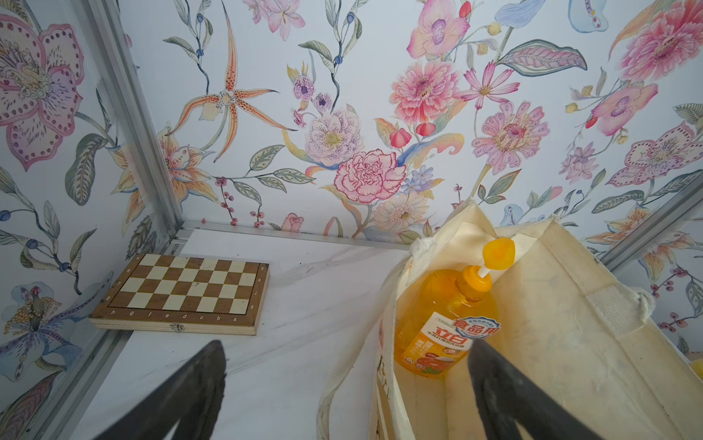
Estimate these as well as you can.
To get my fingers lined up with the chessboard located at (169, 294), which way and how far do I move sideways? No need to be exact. 30 cm left
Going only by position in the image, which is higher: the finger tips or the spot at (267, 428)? the finger tips
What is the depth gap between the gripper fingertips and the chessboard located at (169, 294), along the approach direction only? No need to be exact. 25 cm
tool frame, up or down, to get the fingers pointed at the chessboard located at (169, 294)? down
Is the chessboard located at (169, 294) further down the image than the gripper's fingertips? no
